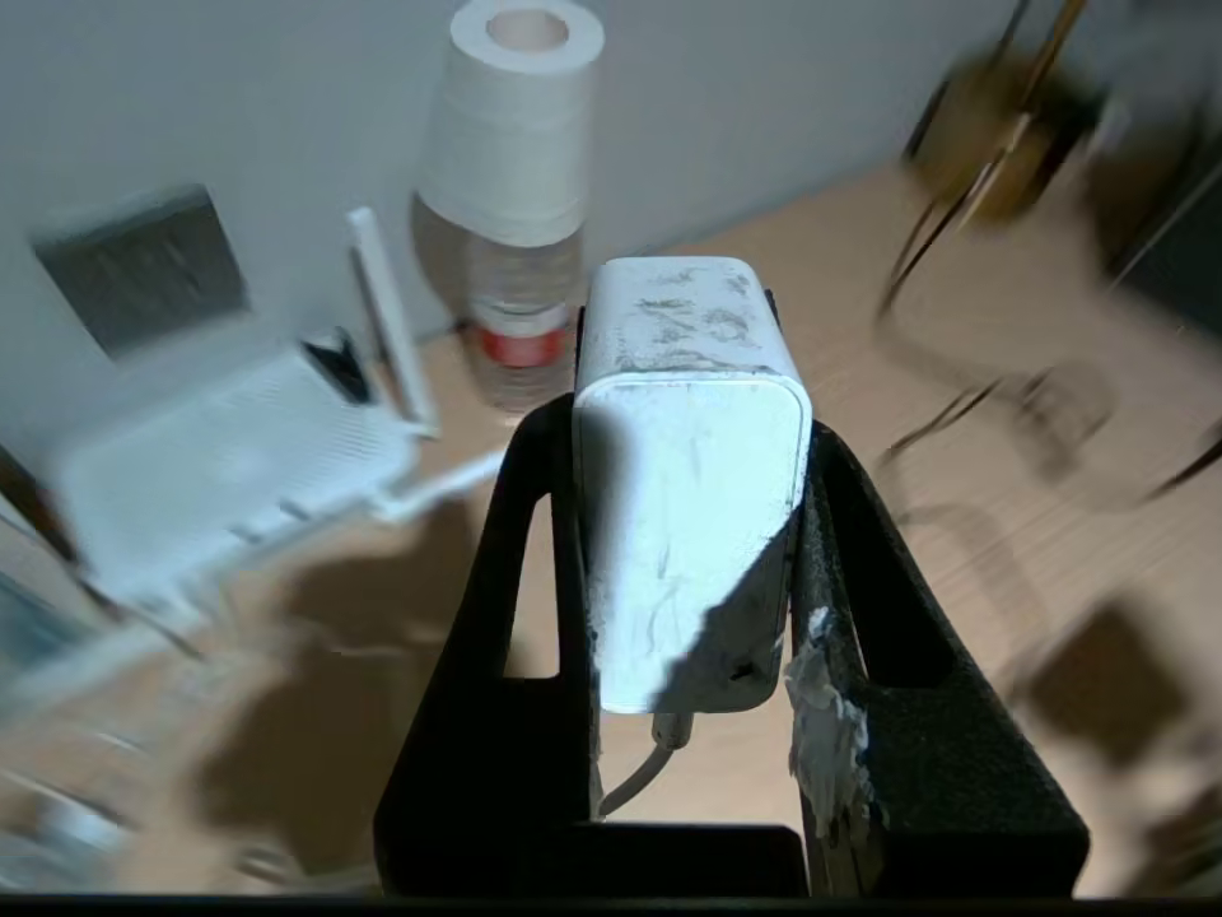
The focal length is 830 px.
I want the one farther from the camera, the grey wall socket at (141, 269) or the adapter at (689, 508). grey wall socket
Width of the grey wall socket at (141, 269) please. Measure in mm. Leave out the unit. 92
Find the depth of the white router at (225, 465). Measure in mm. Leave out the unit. 544
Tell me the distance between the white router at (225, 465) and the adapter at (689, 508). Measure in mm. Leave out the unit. 507
